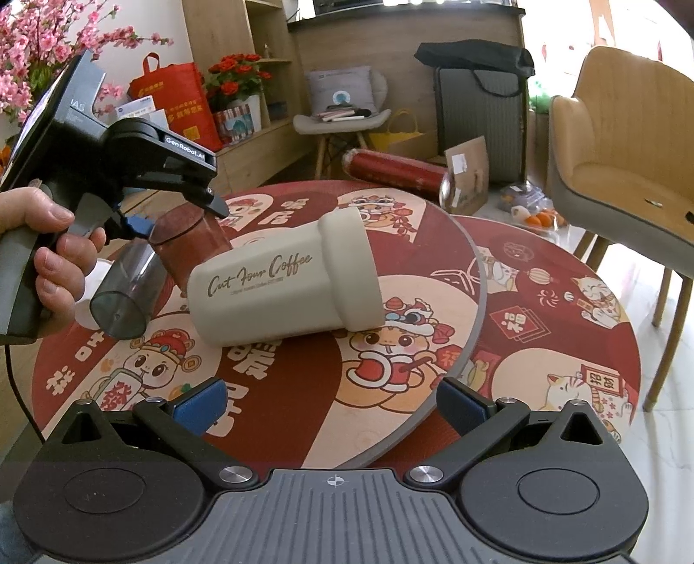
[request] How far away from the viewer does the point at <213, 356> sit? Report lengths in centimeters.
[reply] approx. 24.8cm
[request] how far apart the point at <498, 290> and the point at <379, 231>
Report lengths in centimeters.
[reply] approx. 16.0cm
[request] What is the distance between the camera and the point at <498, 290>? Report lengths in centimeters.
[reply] approx. 34.8cm
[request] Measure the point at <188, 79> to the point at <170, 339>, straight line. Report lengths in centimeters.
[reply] approx. 112.0cm
